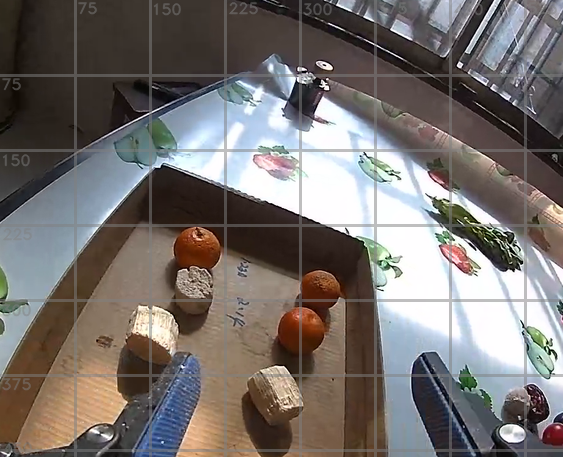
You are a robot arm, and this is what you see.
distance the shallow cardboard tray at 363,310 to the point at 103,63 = 1.614 metres
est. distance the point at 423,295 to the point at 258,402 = 0.234 metres
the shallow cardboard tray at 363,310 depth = 0.286 metres
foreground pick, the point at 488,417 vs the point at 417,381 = the point at 488,417
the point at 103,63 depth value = 1.403 metres
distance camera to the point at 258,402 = 0.202 metres
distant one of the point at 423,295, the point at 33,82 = the point at 33,82
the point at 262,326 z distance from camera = 0.265 metres
